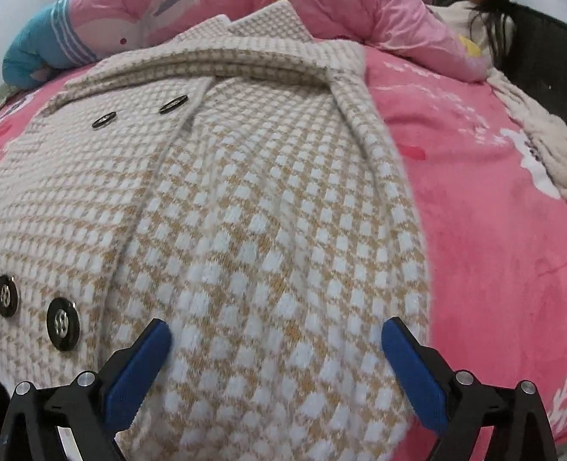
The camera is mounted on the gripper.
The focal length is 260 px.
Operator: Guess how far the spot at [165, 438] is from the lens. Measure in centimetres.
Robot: 7 centimetres
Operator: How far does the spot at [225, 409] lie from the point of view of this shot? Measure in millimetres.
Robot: 80 millimetres
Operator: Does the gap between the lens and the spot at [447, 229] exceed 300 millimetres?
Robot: no
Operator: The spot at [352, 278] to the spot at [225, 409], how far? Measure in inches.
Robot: 3 inches
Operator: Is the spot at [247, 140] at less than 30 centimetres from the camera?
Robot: yes
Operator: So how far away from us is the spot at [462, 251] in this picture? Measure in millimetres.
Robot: 131 millimetres
